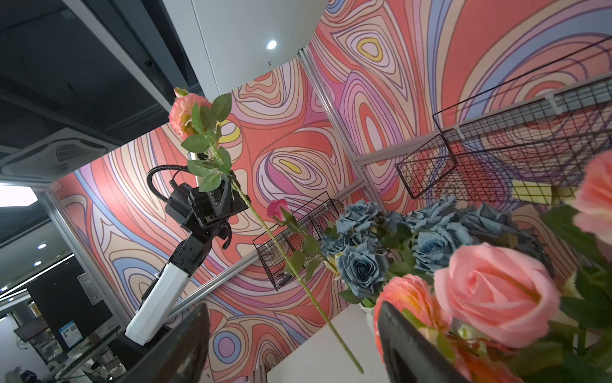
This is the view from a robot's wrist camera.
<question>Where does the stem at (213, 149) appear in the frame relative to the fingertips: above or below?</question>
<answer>above</answer>
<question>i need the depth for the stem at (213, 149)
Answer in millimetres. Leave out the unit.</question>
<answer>371</answer>
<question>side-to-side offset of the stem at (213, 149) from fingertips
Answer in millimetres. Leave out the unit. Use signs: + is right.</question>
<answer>-145</answer>
